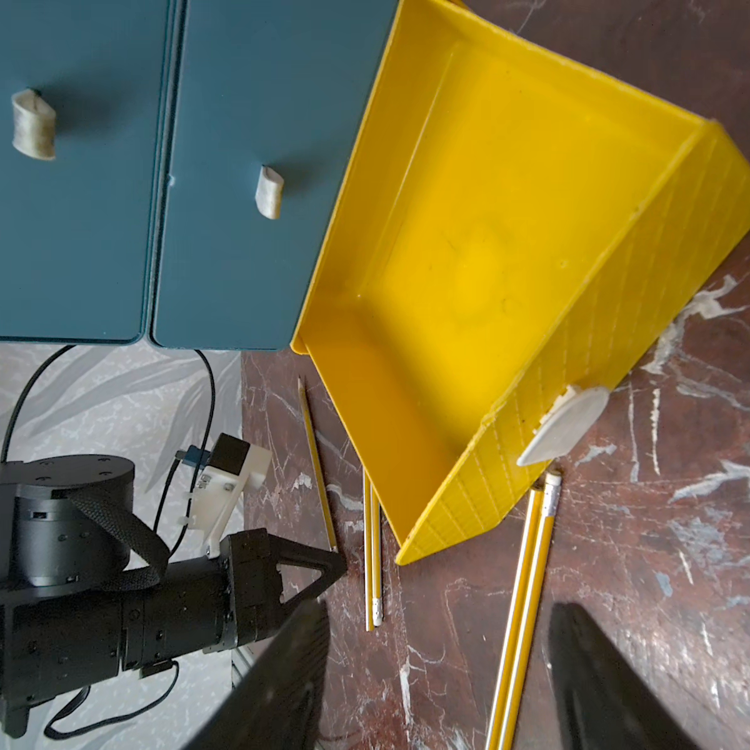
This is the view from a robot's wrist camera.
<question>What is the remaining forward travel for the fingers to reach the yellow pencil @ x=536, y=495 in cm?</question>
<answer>~10.0 centimeters.</answer>
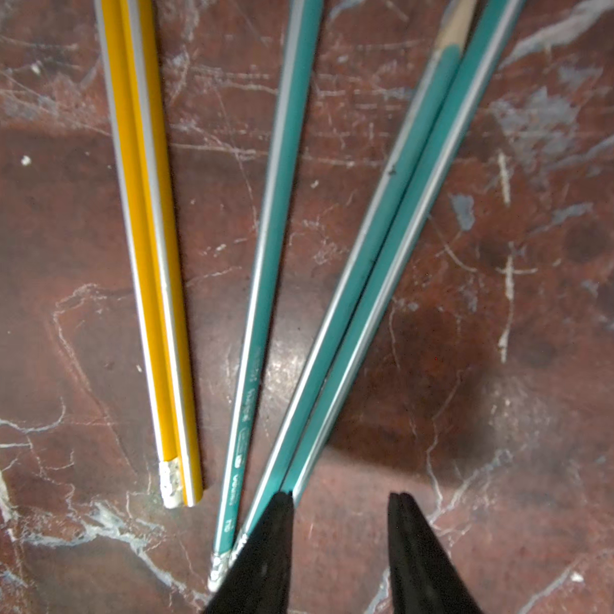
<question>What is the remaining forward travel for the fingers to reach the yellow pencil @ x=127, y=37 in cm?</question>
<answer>~4.7 centimeters.</answer>
